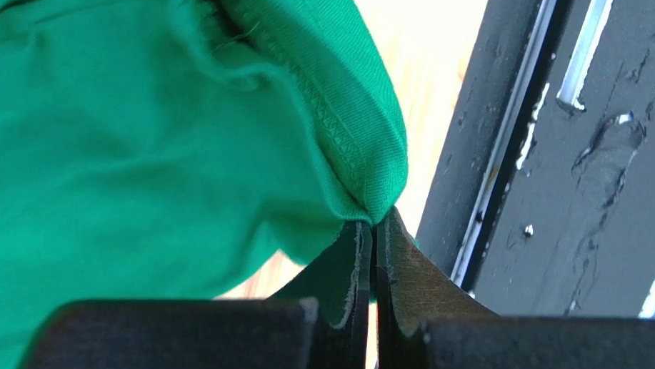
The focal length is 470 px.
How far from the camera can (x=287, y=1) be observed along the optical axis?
0.403 ft

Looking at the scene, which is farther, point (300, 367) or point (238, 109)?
point (238, 109)

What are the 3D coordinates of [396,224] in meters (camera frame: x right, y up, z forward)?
(0.019, -0.011, 0.125)

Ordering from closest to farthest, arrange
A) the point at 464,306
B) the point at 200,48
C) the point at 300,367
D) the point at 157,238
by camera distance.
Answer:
the point at 300,367, the point at 464,306, the point at 200,48, the point at 157,238

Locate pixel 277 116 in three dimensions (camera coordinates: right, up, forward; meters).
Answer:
(-0.015, 0.021, 0.141)

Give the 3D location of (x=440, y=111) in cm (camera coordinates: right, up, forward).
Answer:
(4.7, 3.1, 18.8)

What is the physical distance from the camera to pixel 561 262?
0.23 m

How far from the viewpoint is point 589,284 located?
0.775ft

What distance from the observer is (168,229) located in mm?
160

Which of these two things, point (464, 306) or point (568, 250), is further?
point (568, 250)

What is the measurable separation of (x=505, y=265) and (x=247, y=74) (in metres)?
0.16

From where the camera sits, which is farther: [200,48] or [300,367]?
[200,48]

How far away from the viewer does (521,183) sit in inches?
8.19

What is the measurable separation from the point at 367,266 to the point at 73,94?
0.10 meters

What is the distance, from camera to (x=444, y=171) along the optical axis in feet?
0.71

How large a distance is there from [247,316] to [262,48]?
4.45 inches

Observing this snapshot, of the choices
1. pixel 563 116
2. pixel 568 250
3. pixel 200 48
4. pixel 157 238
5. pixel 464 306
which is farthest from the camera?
pixel 568 250

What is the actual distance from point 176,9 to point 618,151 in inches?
8.04

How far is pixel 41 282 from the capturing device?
0.510ft

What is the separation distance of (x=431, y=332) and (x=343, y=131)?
10.6 cm

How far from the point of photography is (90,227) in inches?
6.10

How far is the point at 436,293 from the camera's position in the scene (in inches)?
3.19
